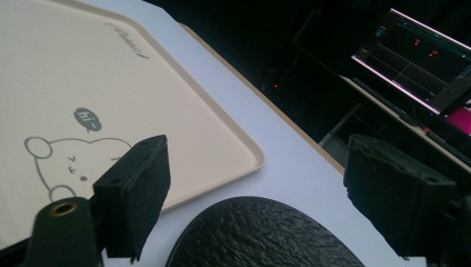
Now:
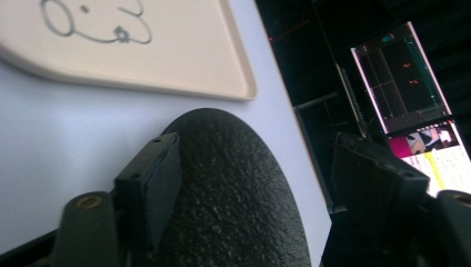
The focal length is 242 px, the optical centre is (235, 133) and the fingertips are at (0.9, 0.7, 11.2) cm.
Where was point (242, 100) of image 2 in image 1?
[254, 171]
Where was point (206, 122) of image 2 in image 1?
[215, 219]
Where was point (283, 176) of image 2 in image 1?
[325, 228]
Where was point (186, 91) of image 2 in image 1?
[196, 195]
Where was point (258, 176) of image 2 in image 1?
[294, 242]
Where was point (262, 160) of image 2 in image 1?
[294, 224]
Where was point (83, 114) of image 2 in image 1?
out of view
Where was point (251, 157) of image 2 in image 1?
[279, 227]
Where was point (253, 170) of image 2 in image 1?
[287, 239]
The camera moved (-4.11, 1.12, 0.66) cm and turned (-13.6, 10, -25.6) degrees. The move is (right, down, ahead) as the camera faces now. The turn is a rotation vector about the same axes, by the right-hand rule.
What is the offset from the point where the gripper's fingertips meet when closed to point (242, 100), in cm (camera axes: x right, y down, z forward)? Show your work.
In image 1: (254, 171)
Lens distortion: small
With the camera's turn undone = (254, 171) rotated by (13.6, -10, 25.6) degrees = (207, 110)
Parallax in x = 207 - 242 = -35 px
Pixels from centre = 207 - 235 = -28 px
Depth = (focal length × move right - pixels from centre × move ahead) / parallax = (242 × (-4.11) - (-28) × 0.66) / (-35) = (-994.62 - (-18.48)) / (-35) = -976.14 / (-35) = 27.9 cm
Right of the camera = (x - centre x) × depth / focal length = (242 - 235) × 27.9 / 242 = 0.8 cm
Down from the camera = (y - centre y) × depth / focal length = (100 - 133) × 27.9 / 242 = -3.8 cm
Offset = (right, down, depth) - fingertips = (0.8, -3.8, 27.9) - (0.9, 0.7, 11.2) = (-0.1, -4.5, 16.7) cm
Would the fingertips close on that exact spot? no
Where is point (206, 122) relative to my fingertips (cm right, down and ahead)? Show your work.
In image 1: (215, 219)
Lens distortion: small
With the camera's turn undone = (215, 219) rotated by (13.6, -10, 25.6) degrees = (152, 136)
Parallax in x = 152 - 206 = -54 px
Pixels from centre = 152 - 235 = -83 px
Depth = (focal length × move right - pixels from centre × move ahead) / parallax = (242 × (-4.11) - (-83) × 0.66) / (-54) = (-994.62 - (-54.78)) / (-54) = -939.84 / (-54) = 17.4 cm
Right of the camera = (x - centre x) × depth / focal length = (206 - 235) × 17.4 / 242 = -2.1 cm
Down from the camera = (y - centre y) × depth / focal length = (122 - 133) × 17.4 / 242 = -0.8 cm
Offset = (right, down, depth) - fingertips = (-2.1, -0.8, 17.4) - (0.9, 0.7, 11.2) = (-3.0, -1.5, 6.2) cm
Would the fingertips close on that exact spot? no
